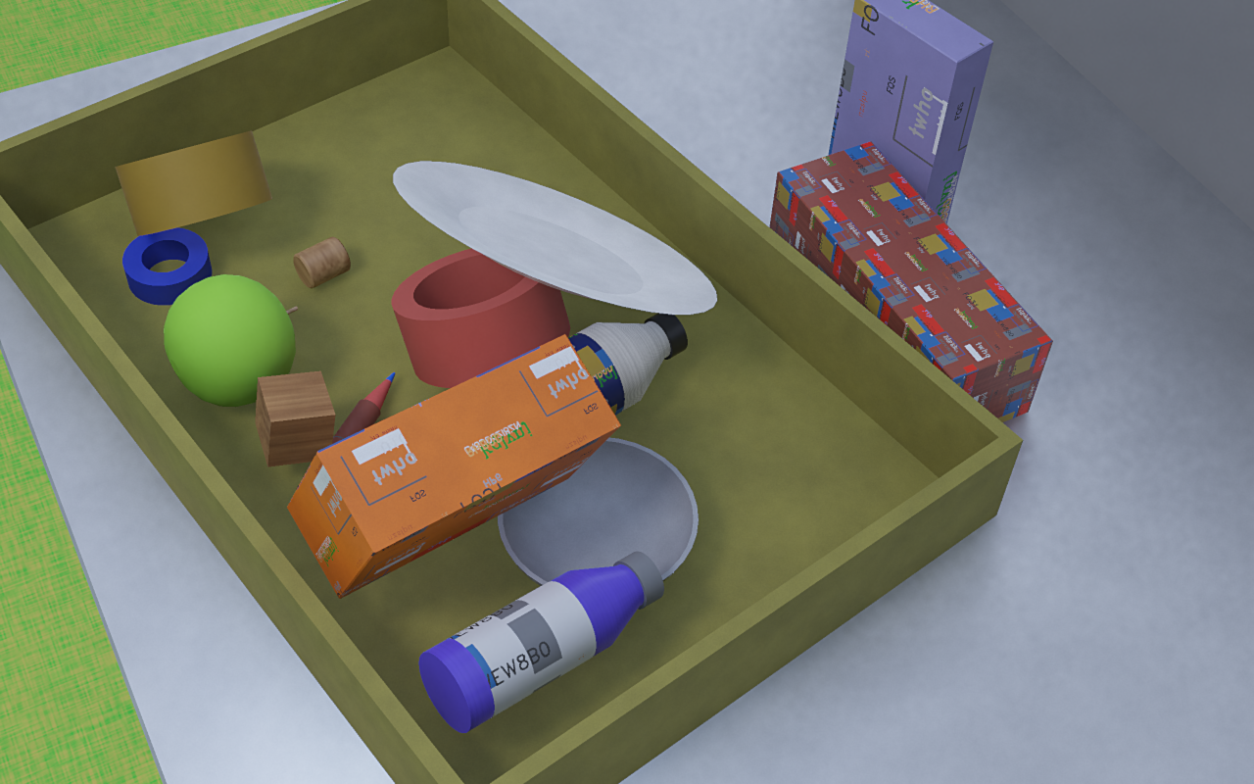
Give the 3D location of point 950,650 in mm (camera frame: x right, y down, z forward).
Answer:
(190, 152, 952)

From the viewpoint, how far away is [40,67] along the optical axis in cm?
245.3

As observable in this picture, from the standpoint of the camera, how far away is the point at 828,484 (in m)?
1.025

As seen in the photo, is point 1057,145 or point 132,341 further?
point 1057,145

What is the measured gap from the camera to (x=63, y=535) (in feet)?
6.218

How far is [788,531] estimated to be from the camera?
1.000 meters

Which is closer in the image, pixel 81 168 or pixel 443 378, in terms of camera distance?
pixel 443 378

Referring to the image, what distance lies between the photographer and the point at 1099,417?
3.524ft

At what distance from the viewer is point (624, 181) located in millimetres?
1178

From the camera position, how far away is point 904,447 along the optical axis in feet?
3.435

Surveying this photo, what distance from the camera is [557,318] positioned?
101.5cm

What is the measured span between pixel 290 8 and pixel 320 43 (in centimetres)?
143.4

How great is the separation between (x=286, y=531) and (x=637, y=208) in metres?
0.363

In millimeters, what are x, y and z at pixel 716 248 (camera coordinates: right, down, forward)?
(62, -99, 1119)

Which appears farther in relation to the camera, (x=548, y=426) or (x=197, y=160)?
(x=197, y=160)

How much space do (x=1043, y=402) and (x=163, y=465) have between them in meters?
0.570

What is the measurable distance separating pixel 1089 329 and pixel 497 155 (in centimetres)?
45.0
